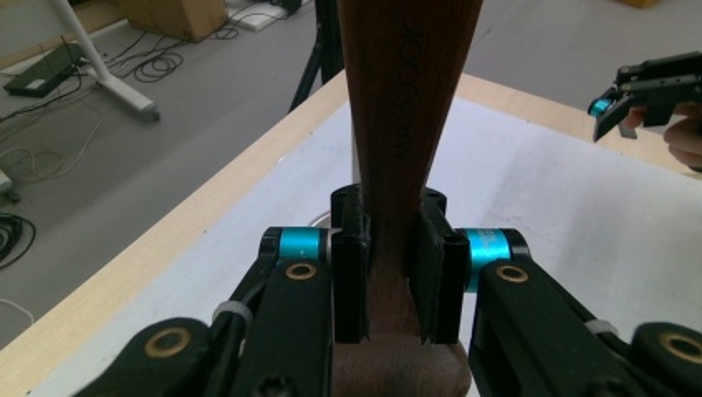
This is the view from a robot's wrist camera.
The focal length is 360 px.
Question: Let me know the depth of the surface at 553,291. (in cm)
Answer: 6.3

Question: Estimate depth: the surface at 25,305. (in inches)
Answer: 40.8

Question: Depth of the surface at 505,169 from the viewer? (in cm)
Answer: 47.2

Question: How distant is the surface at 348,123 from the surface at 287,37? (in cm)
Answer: 170.2

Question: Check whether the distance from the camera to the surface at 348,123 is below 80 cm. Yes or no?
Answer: Yes

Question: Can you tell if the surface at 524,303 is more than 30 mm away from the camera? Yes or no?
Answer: Yes

